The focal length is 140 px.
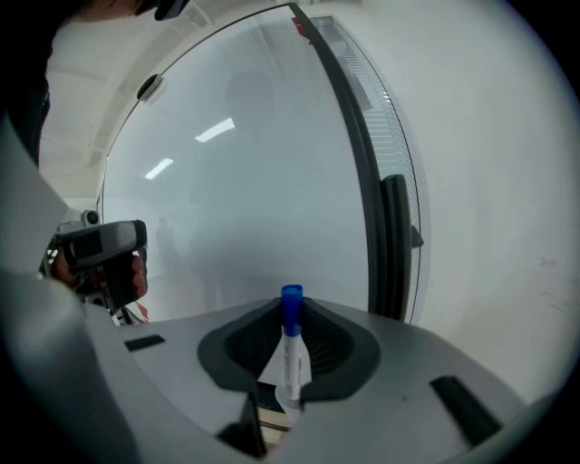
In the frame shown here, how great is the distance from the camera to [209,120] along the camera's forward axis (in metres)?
0.153

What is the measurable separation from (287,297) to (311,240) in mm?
61

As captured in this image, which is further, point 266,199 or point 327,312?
point 266,199

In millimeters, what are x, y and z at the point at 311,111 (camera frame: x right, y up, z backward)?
(21, 132, -122)

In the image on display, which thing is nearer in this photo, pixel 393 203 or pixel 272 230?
pixel 393 203

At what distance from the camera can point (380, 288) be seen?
0.124 m

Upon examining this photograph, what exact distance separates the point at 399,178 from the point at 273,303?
150 mm

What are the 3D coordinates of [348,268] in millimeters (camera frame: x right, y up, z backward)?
(58, -39, -133)

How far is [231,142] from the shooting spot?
0.148 metres

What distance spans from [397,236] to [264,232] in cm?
13.3

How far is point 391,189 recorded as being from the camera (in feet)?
0.338

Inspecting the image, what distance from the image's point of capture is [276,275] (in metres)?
0.152

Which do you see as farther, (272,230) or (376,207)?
(272,230)

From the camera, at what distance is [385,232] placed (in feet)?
0.376

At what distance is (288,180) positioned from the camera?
13.7cm

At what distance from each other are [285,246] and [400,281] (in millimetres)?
122

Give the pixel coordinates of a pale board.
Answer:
(255, 200)

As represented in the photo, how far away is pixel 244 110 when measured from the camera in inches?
5.51
